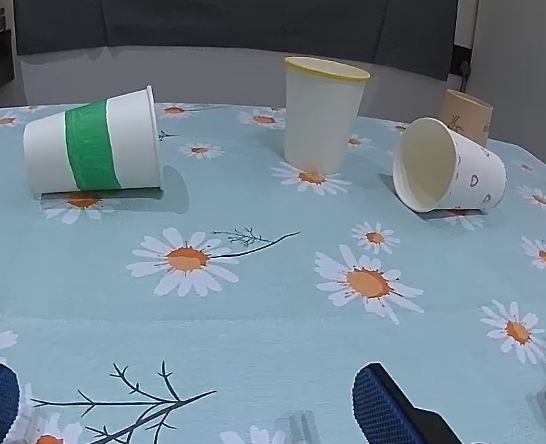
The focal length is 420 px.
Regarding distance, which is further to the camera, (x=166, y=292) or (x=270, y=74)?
(x=270, y=74)

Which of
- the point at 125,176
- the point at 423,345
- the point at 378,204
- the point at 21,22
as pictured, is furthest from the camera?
the point at 21,22

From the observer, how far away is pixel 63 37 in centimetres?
83.6

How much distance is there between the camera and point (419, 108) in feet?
3.654

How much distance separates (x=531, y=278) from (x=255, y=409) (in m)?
0.240

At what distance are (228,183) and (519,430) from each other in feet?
0.834

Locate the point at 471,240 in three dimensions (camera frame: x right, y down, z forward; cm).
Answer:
(15.8, 1.2, 30.2)

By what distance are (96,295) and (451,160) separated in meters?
0.256

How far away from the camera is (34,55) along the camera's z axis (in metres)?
0.841

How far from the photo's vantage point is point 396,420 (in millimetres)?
88

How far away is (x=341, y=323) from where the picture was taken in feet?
0.662

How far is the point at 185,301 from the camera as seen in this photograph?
0.197 meters

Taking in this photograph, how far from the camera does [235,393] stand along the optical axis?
0.156m

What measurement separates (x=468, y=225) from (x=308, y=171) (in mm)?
145

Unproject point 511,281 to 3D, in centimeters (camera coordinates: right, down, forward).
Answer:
(17.4, 3.8, 26.3)

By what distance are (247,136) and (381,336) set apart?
10.62 inches

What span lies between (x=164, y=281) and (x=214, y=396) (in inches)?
2.92

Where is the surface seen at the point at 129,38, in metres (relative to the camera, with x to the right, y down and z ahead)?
(-0.317, -0.441, 0.875)

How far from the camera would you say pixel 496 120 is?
97.7 cm

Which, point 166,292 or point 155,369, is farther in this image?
point 166,292

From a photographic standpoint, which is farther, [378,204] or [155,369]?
[378,204]

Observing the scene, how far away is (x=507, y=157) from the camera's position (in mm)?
552

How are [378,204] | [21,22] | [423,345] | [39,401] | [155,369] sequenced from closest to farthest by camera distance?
[39,401] < [155,369] < [423,345] < [378,204] < [21,22]
